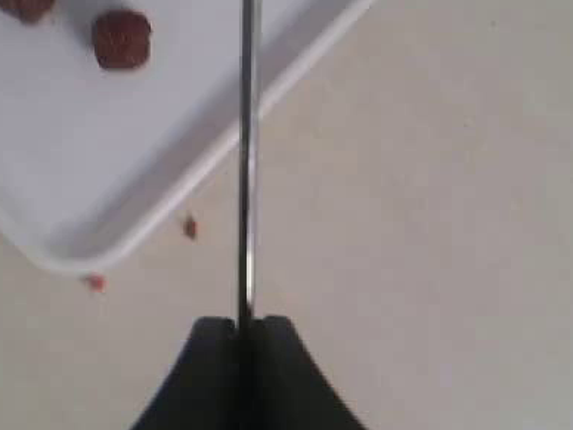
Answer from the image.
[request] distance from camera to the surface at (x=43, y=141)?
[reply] Roughly 0.309 m.
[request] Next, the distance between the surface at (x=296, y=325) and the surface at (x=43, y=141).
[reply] Roughly 0.137 m.
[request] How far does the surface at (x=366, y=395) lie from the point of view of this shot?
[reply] Roughly 0.332 m.
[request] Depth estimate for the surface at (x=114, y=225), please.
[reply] Roughly 0.314 m.
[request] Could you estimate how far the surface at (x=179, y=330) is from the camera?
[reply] Roughly 0.322 m.
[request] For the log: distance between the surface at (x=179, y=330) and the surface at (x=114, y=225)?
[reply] Roughly 0.054 m.
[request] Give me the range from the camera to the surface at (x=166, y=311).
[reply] Roughly 0.321 m.
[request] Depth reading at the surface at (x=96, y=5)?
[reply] Roughly 0.308 m.
